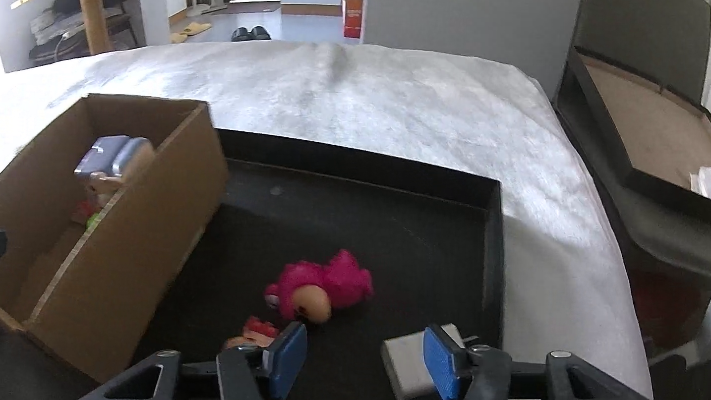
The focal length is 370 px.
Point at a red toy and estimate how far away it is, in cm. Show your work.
Position in the image: (308, 290)
Edge pixels: (268, 303), (370, 275)
Apparent size = √((370 - 268)² + (303 - 275)²) = 106 px
True size ≈ 6.6 cm
Distance = focal length · true size / apparent size = 370 · 6.6 / 106 = 23.0 cm
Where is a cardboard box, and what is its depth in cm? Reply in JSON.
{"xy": [82, 292], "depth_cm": 15.2}
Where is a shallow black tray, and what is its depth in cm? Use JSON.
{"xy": [424, 227], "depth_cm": 30.0}
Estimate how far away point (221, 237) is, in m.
0.279
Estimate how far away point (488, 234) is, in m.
0.292
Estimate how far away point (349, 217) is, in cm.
30.2
